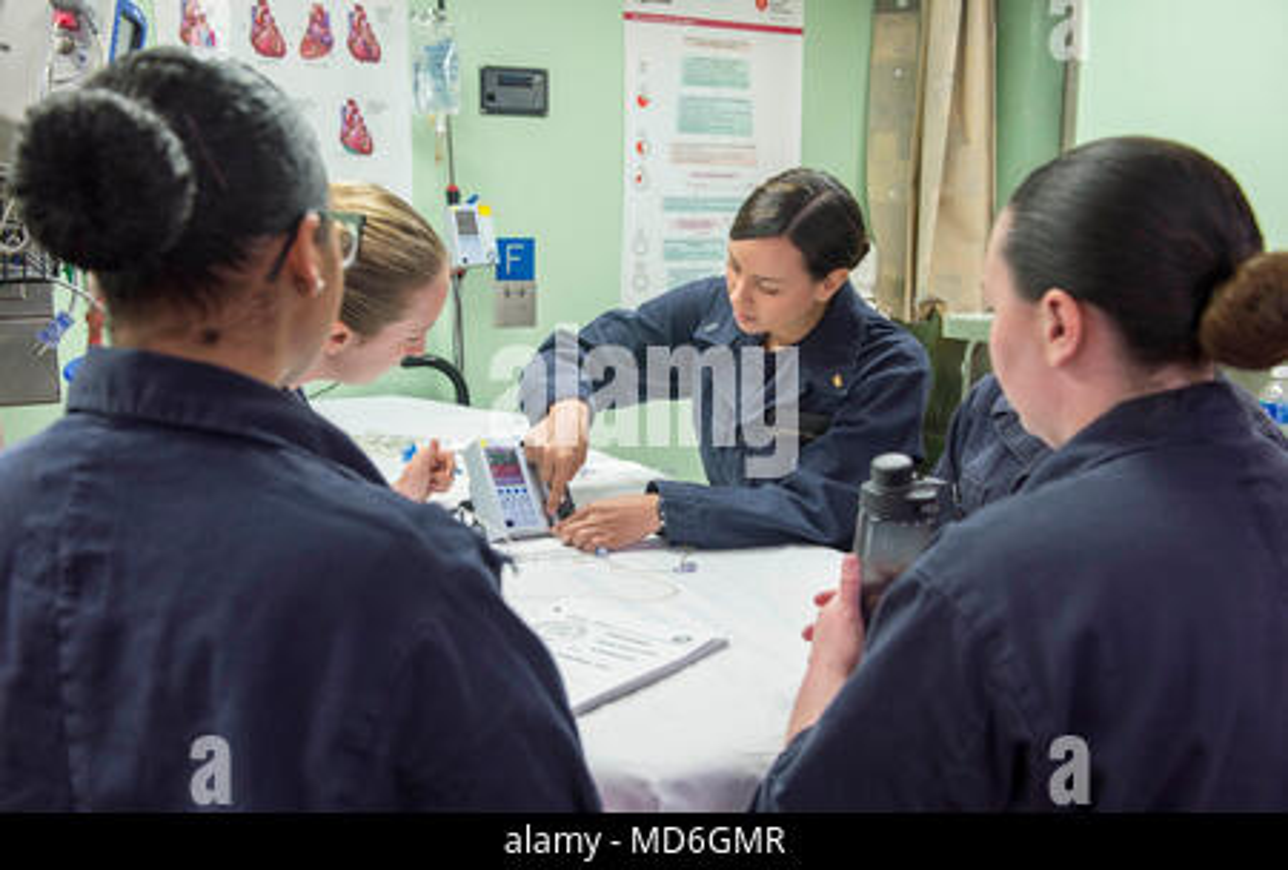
> I'd like to know the width of the woman in navy blue uniform located at x=745, y=384. In feet, please.
1.4
> the eyeglasses located at x=347, y=238 vs the white paper on table, which is further away
white paper on table
> Say how far the eyeglasses located at x=347, y=238 is from the white paper on table located at x=616, y=648. In feet, please.
1.7
